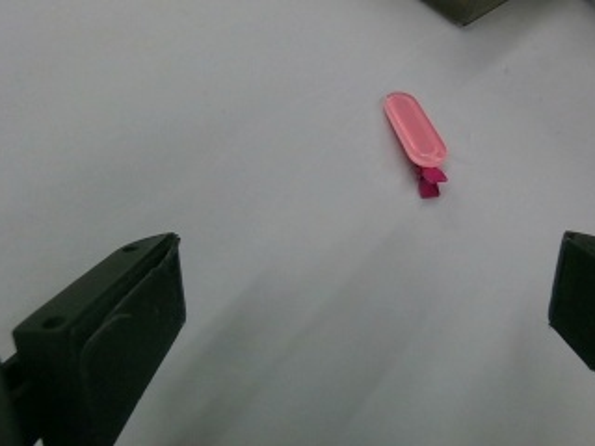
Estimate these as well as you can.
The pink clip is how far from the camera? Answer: 15.7 centimeters.
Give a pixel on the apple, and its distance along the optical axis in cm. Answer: Not found.
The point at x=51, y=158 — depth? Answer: 15.0 centimeters.
